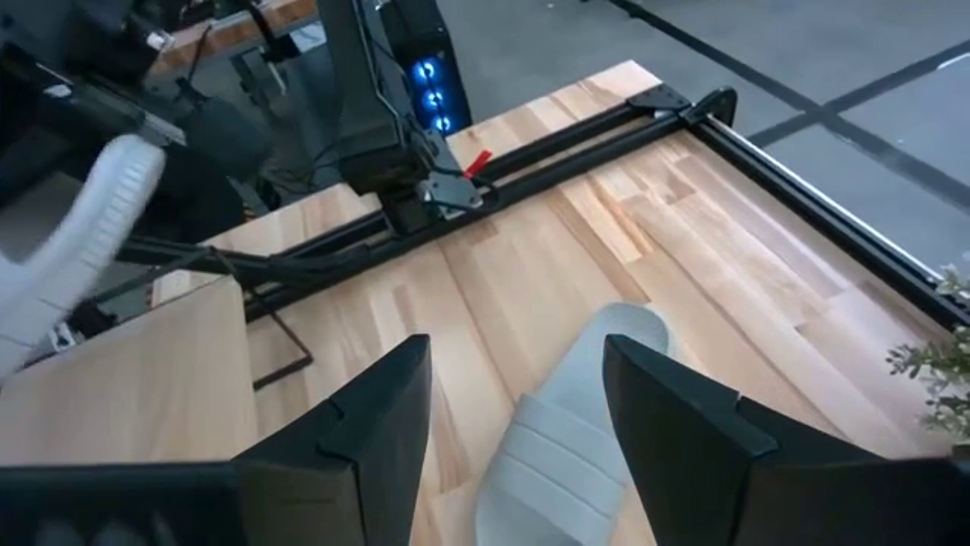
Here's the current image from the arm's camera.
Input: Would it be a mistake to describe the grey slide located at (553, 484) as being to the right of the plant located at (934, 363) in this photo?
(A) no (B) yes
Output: B
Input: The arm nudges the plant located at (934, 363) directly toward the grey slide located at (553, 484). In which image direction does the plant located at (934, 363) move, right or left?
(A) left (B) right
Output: A
